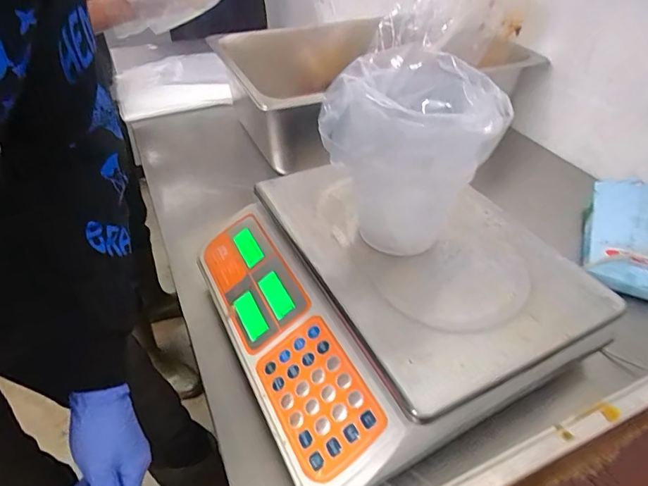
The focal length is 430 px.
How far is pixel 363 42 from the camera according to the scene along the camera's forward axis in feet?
2.962

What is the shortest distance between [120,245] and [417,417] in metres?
0.321

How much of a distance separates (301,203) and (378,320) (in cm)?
18.1

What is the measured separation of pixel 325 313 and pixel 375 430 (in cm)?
10.9

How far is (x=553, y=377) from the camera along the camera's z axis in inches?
15.70

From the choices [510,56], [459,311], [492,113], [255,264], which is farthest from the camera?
[510,56]

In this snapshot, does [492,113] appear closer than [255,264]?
Yes

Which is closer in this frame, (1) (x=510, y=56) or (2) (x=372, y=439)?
(2) (x=372, y=439)

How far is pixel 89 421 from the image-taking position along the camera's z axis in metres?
0.384

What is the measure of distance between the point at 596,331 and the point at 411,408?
18.1 centimetres

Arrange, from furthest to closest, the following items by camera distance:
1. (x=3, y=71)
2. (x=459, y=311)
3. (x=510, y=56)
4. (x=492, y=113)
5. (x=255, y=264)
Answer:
(x=510, y=56) > (x=255, y=264) > (x=459, y=311) > (x=492, y=113) > (x=3, y=71)

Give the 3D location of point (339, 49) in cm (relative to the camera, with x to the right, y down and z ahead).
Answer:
(3.3, -42.5, 94.2)

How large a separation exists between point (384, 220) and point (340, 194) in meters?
0.114

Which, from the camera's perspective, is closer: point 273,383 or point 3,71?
point 3,71

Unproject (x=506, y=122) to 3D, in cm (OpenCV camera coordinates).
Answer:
(14.2, -9.3, 33.2)

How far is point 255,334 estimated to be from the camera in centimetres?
41.9

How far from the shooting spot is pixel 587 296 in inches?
15.13

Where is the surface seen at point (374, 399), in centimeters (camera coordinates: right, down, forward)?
(3.9, 12.2, 33.2)

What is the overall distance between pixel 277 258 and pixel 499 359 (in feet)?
0.758

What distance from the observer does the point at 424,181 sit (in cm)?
34.8

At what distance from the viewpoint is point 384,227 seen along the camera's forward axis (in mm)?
397

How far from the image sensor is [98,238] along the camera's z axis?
40.6 centimetres

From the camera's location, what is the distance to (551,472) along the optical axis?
0.263 metres
